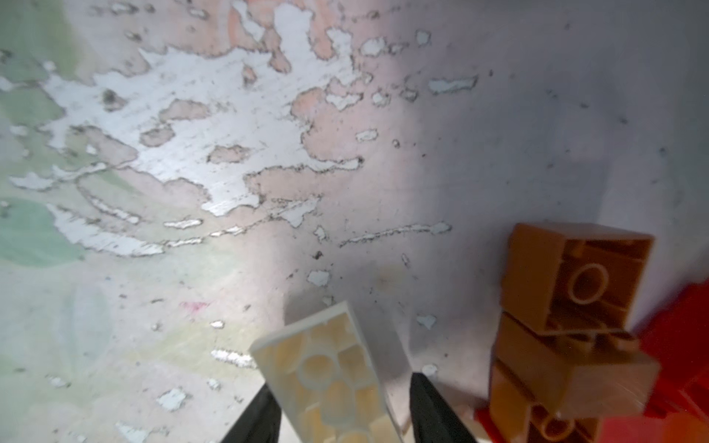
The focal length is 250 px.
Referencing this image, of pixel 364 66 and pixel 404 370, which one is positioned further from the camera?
pixel 404 370

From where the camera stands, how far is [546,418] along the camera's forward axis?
0.09m

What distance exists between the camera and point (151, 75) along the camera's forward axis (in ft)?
0.23

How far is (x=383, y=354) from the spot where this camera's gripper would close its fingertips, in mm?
17

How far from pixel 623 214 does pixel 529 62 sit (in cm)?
6.8

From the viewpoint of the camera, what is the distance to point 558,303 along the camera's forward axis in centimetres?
8.6

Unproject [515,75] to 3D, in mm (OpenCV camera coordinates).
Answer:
(54, -49, 80)

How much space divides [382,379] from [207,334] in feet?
0.23

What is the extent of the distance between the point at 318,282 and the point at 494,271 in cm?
6.8

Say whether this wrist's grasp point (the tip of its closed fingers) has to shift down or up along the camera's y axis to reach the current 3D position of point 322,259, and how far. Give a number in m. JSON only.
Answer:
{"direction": "up", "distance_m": 0.043}

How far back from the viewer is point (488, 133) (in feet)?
0.27

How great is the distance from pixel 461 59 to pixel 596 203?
73 mm

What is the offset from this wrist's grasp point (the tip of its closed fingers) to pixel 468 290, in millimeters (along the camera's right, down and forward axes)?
(48, -31, 2)

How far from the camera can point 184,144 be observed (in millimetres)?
75

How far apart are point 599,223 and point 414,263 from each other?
7.5 cm

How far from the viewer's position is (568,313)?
8.4 cm

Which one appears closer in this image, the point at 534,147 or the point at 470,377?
the point at 534,147

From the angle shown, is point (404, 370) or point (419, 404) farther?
point (404, 370)

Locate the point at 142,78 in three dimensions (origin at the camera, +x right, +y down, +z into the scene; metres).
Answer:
(-0.058, -0.042, 0.070)

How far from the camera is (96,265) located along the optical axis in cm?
8.2

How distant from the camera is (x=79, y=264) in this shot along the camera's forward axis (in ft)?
0.27

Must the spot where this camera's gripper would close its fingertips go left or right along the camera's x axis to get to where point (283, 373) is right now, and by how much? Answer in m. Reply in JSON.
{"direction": "left", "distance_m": 0.019}

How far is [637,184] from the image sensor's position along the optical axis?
9.3cm

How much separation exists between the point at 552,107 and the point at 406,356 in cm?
9.9

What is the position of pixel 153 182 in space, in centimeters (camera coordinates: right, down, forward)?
(-6.0, -1.6, 7.7)
